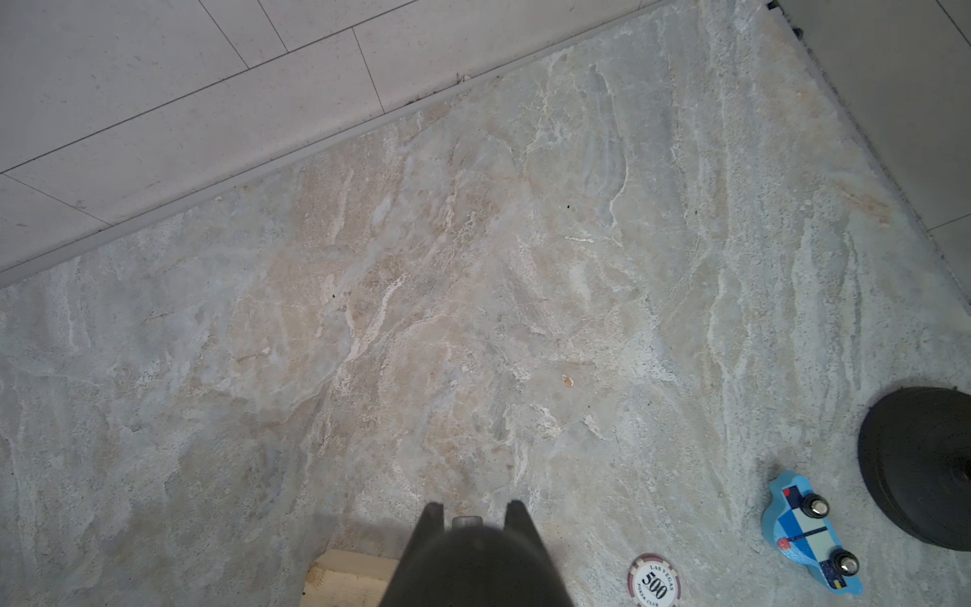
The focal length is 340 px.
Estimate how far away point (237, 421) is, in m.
0.32
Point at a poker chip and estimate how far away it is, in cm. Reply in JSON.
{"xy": [654, 580], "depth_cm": 27.6}
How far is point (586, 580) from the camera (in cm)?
28.1
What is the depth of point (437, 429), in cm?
30.9
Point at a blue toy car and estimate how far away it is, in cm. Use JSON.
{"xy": [812, 530], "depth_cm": 25.9}
